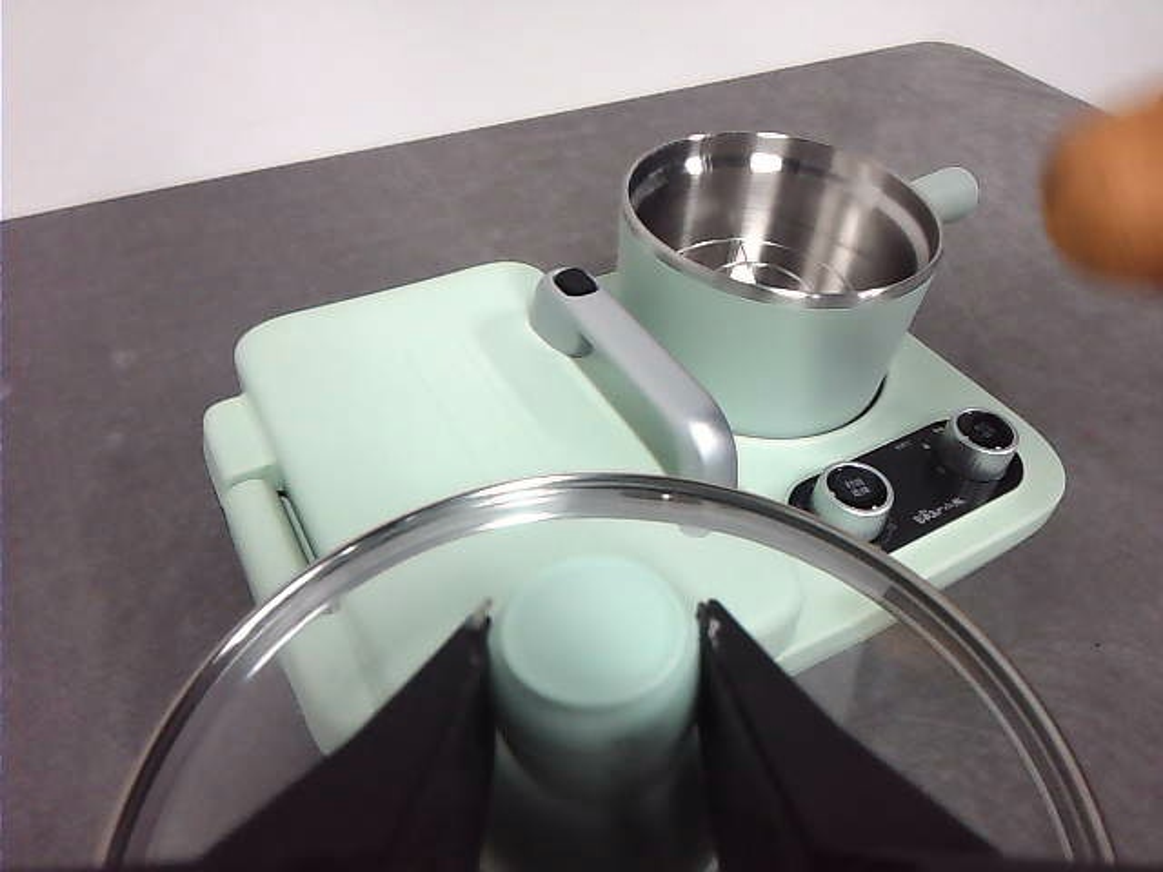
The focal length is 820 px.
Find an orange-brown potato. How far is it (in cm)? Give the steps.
Pixel: (1103, 168)
Edge pixels: (1103, 115), (1103, 273)
Size in the image = 273 − 115 = 158 px
Actual size ≈ 2.9 cm
Distance = focal length × actual size ÷ size in the image = 820 × 2.9 ÷ 158 = 15.1 cm
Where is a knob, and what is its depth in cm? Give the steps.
Pixel: (849, 495)
Edge pixels: (819, 479), (887, 513)
Size in the image = √((887 − 819)² + (513 − 479)²) = 76 px
Actual size ≈ 3.1 cm
Distance = focal length × actual size ÷ size in the image = 820 × 3.1 ÷ 76 = 33.4 cm
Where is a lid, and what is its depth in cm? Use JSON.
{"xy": [931, 698], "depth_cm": 16.4}
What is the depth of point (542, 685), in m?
0.10
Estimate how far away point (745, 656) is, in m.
0.10
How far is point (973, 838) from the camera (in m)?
0.07
